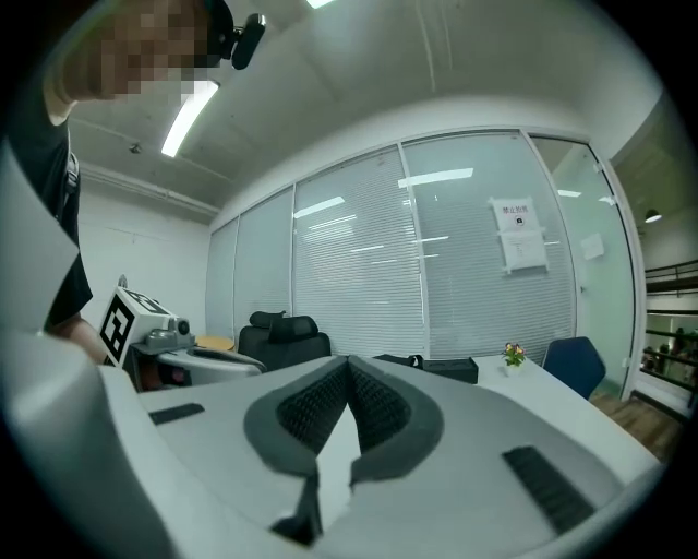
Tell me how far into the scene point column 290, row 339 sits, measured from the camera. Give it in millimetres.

Roughly 1066 millimetres.

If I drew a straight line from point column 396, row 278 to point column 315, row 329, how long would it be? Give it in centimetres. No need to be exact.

Roughly 67 centimetres.

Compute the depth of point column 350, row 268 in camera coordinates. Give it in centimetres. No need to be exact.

Roughly 118 centimetres.

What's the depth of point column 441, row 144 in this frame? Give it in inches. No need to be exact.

Roughly 37 inches.

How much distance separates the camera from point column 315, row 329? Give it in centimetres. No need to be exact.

Roughly 115 centimetres.

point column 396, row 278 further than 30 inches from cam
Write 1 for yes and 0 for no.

1

